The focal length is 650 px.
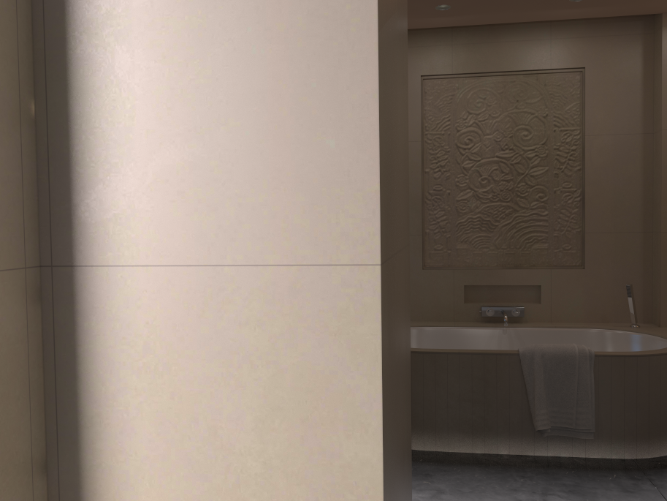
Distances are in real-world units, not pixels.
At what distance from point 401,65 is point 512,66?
328 centimetres

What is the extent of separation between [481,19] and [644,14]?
3.54ft

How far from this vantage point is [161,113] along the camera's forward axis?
872mm

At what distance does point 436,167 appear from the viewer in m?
4.45

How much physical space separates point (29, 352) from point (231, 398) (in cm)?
28

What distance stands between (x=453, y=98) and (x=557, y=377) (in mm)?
2047

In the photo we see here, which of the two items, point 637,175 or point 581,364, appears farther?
point 637,175

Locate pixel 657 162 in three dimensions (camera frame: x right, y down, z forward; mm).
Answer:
(2067, -564, 4129)

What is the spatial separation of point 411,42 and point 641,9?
1425mm

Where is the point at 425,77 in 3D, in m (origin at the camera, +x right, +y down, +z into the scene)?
(0.63, -1.18, 4.43)

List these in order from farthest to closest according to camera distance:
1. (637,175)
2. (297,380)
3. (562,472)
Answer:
(637,175)
(562,472)
(297,380)

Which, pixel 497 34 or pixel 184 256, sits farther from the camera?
pixel 497 34

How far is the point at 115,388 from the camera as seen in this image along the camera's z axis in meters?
0.90

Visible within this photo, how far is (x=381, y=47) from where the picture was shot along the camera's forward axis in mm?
871

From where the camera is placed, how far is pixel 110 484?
2.98ft

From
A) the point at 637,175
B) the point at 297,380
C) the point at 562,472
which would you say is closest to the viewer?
the point at 297,380

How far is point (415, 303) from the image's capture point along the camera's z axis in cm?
449

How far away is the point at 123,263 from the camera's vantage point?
2.92 ft

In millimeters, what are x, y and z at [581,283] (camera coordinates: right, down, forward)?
(1653, 219, 4305)

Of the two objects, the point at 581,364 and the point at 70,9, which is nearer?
the point at 70,9

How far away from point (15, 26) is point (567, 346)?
10.0ft

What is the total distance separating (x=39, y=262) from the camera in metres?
0.91

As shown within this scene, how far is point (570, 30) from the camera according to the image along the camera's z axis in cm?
425
